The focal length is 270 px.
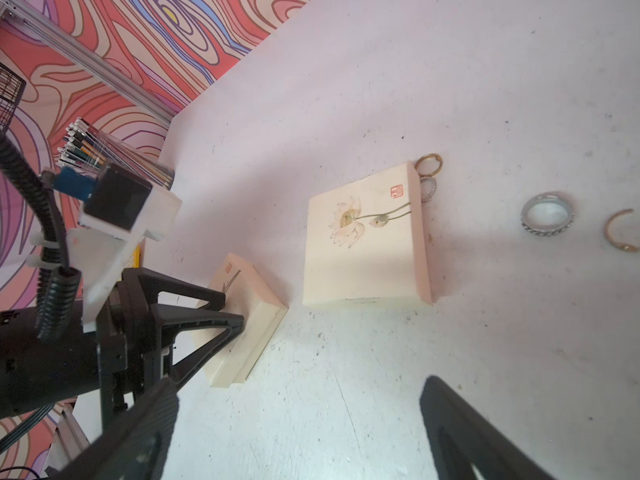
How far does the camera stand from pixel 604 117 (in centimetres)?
17.6

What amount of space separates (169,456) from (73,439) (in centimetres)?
32.0

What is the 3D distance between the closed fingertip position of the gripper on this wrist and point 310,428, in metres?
0.15

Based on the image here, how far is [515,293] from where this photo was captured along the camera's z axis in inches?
6.71

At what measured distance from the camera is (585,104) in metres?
0.18

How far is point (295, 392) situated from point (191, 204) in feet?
1.24

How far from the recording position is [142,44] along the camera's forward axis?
1.940ft

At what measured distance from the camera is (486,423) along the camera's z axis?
75mm

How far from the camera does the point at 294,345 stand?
0.808ft

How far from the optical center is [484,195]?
0.20 meters

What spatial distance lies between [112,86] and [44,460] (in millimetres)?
796

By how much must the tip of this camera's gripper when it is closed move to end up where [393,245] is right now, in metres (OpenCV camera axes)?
(0.055, -0.047, 0.088)

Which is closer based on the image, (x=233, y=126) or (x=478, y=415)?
(x=478, y=415)

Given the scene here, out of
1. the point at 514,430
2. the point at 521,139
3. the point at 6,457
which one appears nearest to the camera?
the point at 514,430

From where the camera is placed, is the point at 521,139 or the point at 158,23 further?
the point at 158,23

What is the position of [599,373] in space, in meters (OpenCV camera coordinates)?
(0.134, 0.060, 0.142)

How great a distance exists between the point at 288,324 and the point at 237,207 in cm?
19.4

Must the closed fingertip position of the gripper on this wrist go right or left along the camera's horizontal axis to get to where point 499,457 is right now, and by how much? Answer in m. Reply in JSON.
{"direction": "right", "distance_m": 0.048}

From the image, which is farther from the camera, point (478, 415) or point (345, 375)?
point (345, 375)

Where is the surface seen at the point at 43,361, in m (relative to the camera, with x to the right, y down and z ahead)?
(-0.165, 0.067, 0.146)

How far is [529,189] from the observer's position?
0.18 meters

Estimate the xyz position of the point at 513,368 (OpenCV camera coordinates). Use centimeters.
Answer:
(10.7, 6.7, 15.9)

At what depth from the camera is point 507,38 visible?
231 mm

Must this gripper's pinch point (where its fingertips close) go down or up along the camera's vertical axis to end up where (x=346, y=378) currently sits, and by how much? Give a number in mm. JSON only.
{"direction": "down", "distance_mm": 49}

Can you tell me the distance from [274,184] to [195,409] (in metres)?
0.27

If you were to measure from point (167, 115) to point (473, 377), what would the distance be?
2.942 feet

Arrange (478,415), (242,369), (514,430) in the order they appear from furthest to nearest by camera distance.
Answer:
1. (242,369)
2. (514,430)
3. (478,415)
